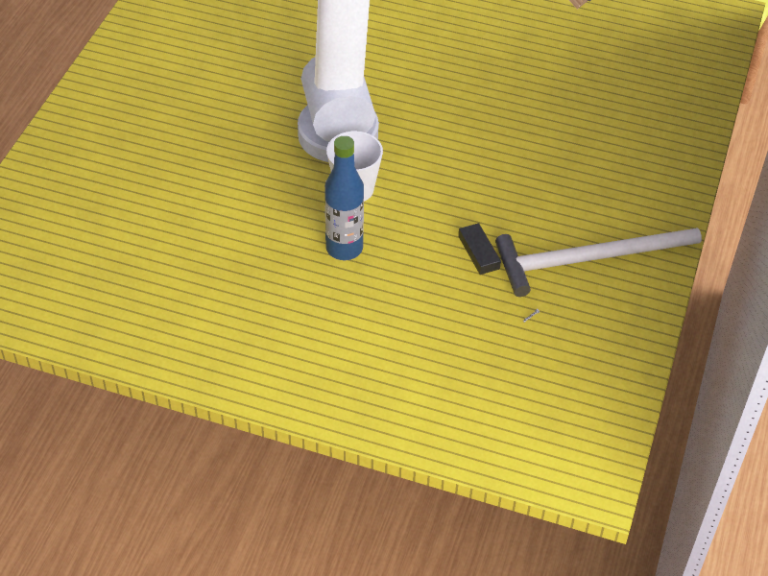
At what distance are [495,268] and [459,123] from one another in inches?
13.34

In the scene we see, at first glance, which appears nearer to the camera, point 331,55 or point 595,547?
point 331,55

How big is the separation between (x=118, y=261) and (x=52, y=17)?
186.7cm

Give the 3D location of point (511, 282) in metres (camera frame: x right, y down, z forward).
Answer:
(0.198, -0.008, 2.230)

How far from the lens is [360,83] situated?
233.7 cm

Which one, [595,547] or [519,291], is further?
[595,547]

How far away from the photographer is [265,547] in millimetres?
2885

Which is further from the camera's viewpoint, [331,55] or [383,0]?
[383,0]

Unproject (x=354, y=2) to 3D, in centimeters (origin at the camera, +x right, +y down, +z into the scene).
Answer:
(-4.5, -43.7, 219.0)

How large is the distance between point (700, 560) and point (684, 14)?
1.159 metres

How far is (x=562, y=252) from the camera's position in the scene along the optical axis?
2259mm

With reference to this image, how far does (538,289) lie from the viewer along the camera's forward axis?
7.359 feet

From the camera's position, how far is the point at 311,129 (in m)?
2.414

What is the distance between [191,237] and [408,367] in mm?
429

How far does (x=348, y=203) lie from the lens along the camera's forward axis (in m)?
2.173

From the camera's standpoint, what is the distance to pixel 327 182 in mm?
2174

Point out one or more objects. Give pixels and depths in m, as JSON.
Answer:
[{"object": "hammer", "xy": [583, 253], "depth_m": 2.262}]

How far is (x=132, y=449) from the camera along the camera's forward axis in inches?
119.23
